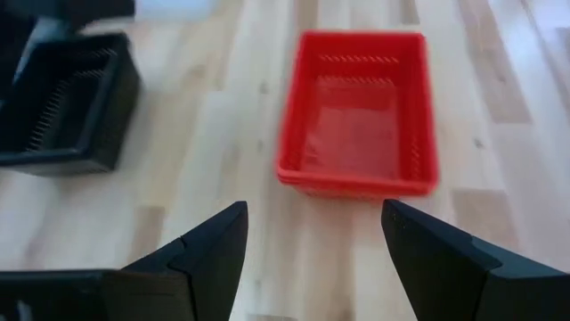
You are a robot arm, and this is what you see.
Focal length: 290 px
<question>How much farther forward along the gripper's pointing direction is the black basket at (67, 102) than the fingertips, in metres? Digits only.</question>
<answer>0.253</answer>
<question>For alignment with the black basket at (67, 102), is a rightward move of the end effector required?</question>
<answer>no</answer>
